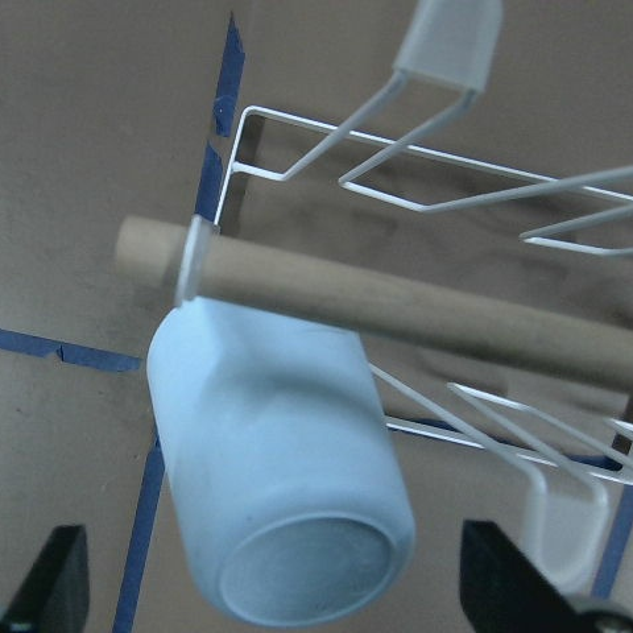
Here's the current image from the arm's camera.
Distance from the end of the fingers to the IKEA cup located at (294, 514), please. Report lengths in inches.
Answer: It's 1.0 inches.
